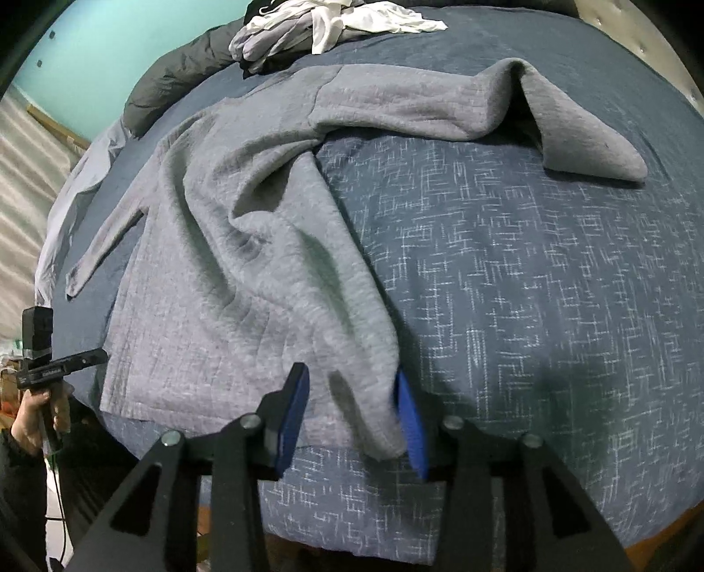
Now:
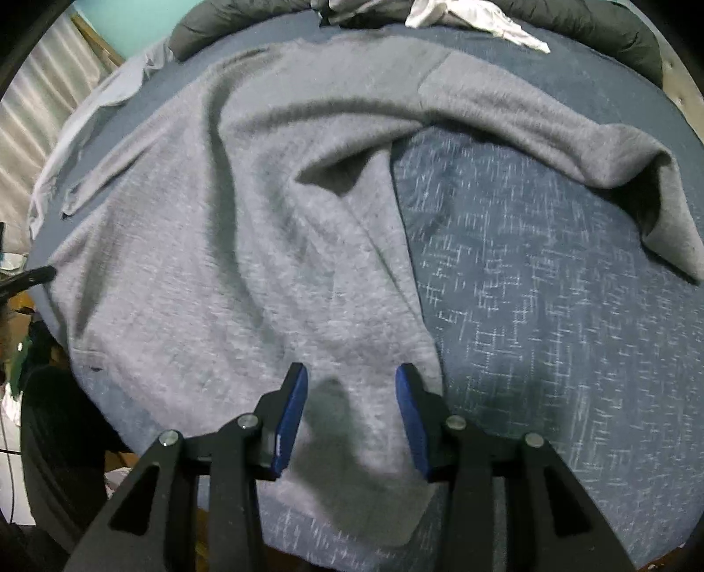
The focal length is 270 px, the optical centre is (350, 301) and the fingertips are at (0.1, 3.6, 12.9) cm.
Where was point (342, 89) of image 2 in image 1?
[257, 133]
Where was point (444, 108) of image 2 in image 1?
[329, 122]
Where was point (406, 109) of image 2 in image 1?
[300, 134]
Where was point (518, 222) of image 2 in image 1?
[391, 204]
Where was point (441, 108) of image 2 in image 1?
[326, 123]
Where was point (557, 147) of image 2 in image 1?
[435, 118]
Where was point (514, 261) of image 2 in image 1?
[385, 238]
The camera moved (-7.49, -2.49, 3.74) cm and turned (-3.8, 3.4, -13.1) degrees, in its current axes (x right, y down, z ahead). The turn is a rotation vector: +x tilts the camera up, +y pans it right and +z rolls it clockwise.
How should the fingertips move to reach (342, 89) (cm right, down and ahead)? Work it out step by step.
Match in image 1: (257, 133)
Lens distortion: too large to triangulate
Depth by eye ≈ 21.3 cm
Right of the camera ≈ -0.9 cm
Down from the camera ≈ -21.7 cm
From the fingertips = (right, down, depth) - fingertips = (-0.9, -21.7, 21.3) - (0.1, 3.6, 12.9) = (-1.0, -25.3, 8.4) cm
Between the fingers? no
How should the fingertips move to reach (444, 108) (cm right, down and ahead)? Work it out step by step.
Match in image 1: (329, 122)
Lens distortion: too large to triangulate
Depth by eye ≈ 18.5 cm
Right of the camera ≈ 8.4 cm
Down from the camera ≈ -17.3 cm
From the fingertips = (right, down, depth) - fingertips = (8.4, -17.3, 18.5) - (0.1, 3.6, 12.9) = (8.3, -20.9, 5.6) cm
Between the fingers? no
